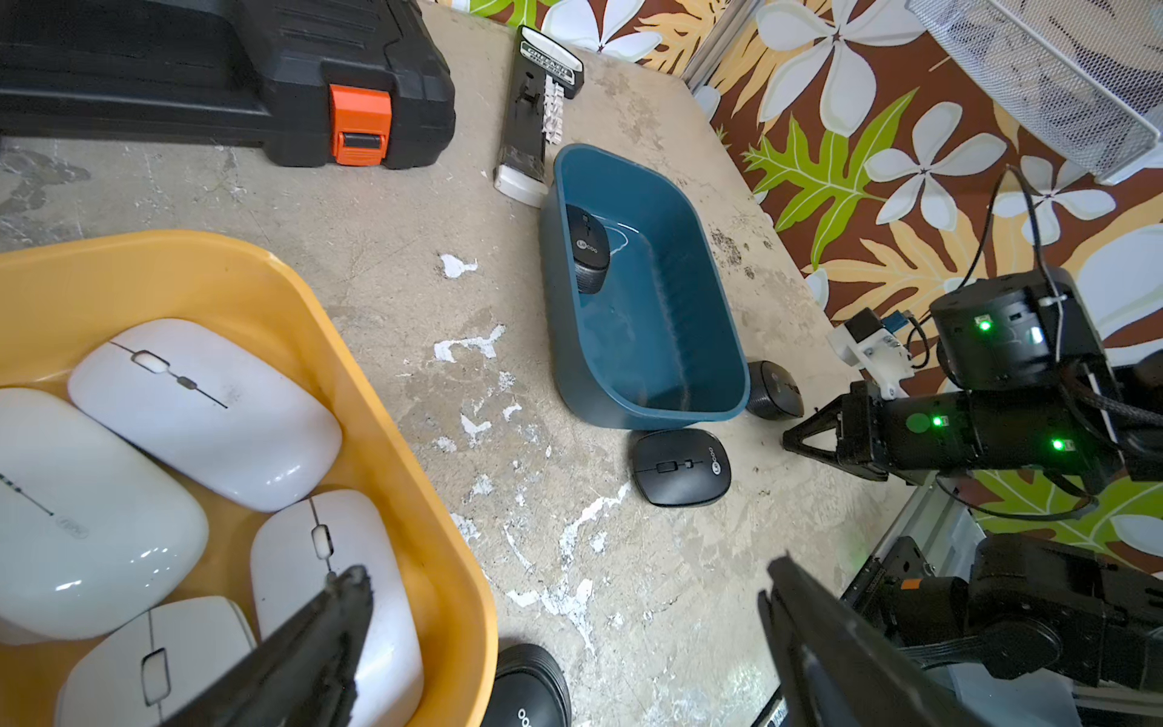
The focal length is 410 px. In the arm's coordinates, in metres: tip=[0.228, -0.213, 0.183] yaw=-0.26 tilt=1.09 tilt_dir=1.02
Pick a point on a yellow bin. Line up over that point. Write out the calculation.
Yellow bin: at (131, 283)
Spot straight below the gripper: (437, 605)
Error right in the picture ~ -0.161 m
Error up in the picture ~ 0.116 m
Picture right, in the arm's axes = (cos(yaw), sin(yaw)) = (cos(-0.26), sin(-0.26)) = (0.966, -0.257)
Picture up, in the arm's axes = (-sin(yaw), cos(yaw)) = (0.257, 0.966)
Move = error right * picture right + error up * picture up = -0.161 * (0.966, -0.257) + 0.116 * (0.257, 0.966) = (-0.126, 0.153) m
Target = tip + move = (0.228, -0.213) + (-0.126, 0.153) = (0.102, -0.060) m
Length of the move = sqrt((-0.126)**2 + 0.153**2) = 0.198 m
Lined up before the move (within 0.02 m)? 0.198 >= 0.02, so no
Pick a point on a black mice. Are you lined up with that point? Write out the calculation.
Black mice: at (680, 465)
Spot straight below the gripper: (437, 605)
Error right in the picture ~ 0.172 m
Error up in the picture ~ 0.091 m
Picture right, in the arm's axes = (cos(yaw), sin(yaw)) = (cos(-0.26), sin(-0.26)) = (0.966, -0.257)
Picture up, in the arm's axes = (-sin(yaw), cos(yaw)) = (0.257, 0.966)
Move = error right * picture right + error up * picture up = 0.172 * (0.966, -0.257) + 0.091 * (0.257, 0.966) = (0.190, 0.044) m
Target = tip + move = (0.228, -0.213) + (0.190, 0.044) = (0.418, -0.169) m
Length of the move = sqrt(0.190**2 + 0.044**2) = 0.195 m
Lined up (within 0.02 m)? 0.195 >= 0.02, so no
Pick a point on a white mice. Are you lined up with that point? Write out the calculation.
White mice: at (167, 385)
Spot straight below the gripper: (437, 605)
Error right in the picture ~ -0.137 m
Error up in the picture ~ 0.080 m
Picture right, in the arm's axes = (cos(yaw), sin(yaw)) = (cos(-0.26), sin(-0.26)) = (0.966, -0.257)
Picture up, in the arm's axes = (-sin(yaw), cos(yaw)) = (0.257, 0.966)
Move = error right * picture right + error up * picture up = -0.137 * (0.966, -0.257) + 0.080 * (0.257, 0.966) = (-0.112, 0.112) m
Target = tip + move = (0.228, -0.213) + (-0.112, 0.112) = (0.116, -0.101) m
Length of the move = sqrt((-0.112)**2 + 0.112**2) = 0.158 m
Lined up (within 0.02 m)? 0.158 >= 0.02, so no
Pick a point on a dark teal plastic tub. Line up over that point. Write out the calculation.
Dark teal plastic tub: at (648, 354)
Spot straight below the gripper: (437, 605)
Error right in the picture ~ 0.170 m
Error up in the picture ~ 0.198 m
Picture right, in the arm's axes = (cos(yaw), sin(yaw)) = (cos(-0.26), sin(-0.26)) = (0.966, -0.257)
Picture up, in the arm's axes = (-sin(yaw), cos(yaw)) = (0.257, 0.966)
Move = error right * picture right + error up * picture up = 0.170 * (0.966, -0.257) + 0.198 * (0.257, 0.966) = (0.215, 0.148) m
Target = tip + move = (0.228, -0.213) + (0.215, 0.148) = (0.443, -0.065) m
Length of the move = sqrt(0.215**2 + 0.148**2) = 0.261 m
Lined up before the move (within 0.02 m)? 0.261 >= 0.02, so no
